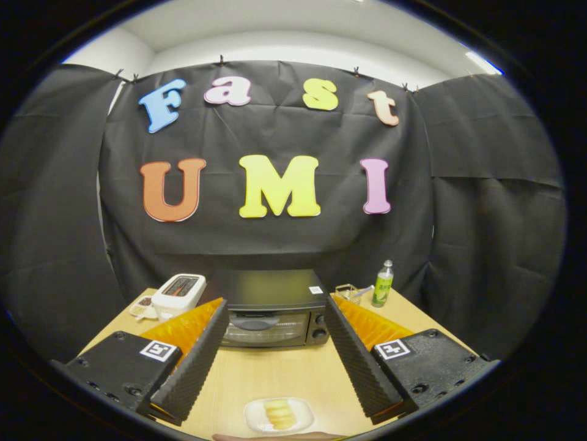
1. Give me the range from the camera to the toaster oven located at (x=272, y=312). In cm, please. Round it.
39
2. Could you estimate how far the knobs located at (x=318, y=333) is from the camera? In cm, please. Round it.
41
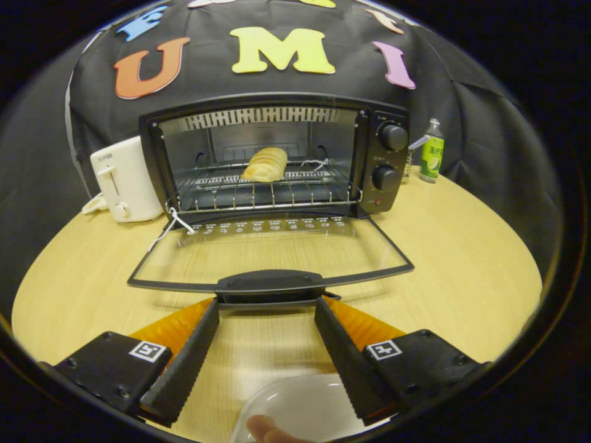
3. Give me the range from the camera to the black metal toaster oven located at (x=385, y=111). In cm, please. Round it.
18
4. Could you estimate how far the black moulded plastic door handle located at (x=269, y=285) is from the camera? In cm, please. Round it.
14
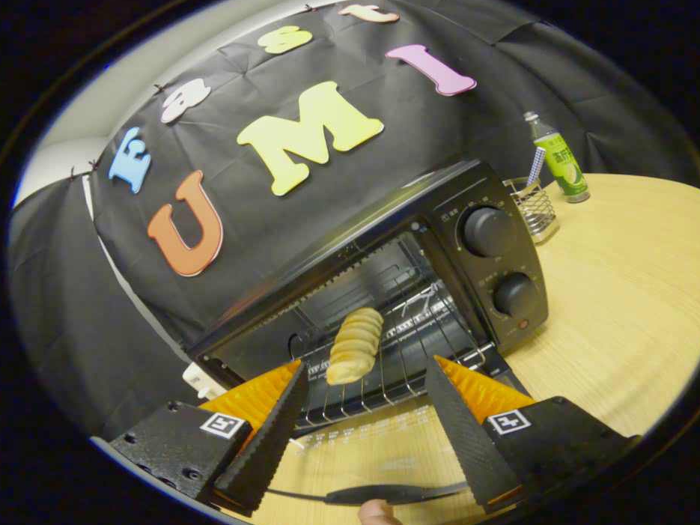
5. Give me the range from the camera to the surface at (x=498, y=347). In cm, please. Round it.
16
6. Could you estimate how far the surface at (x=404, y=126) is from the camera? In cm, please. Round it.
51
